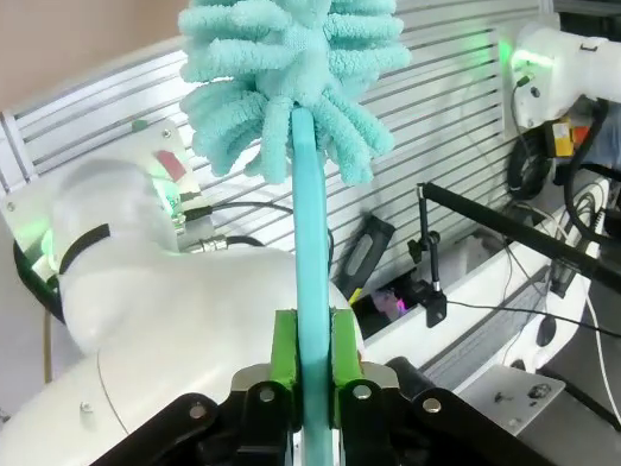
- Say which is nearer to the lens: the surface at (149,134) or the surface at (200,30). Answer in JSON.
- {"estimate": "surface at (200,30)"}
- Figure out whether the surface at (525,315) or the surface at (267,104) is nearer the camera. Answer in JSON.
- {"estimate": "surface at (267,104)"}
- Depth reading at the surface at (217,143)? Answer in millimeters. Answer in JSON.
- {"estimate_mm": 123}
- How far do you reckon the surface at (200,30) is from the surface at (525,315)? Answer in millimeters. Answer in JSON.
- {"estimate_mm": 999}
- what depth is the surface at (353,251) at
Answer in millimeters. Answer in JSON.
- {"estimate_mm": 706}
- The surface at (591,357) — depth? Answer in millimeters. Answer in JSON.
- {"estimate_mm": 2364}
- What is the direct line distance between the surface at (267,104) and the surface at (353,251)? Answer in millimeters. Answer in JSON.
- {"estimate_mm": 600}
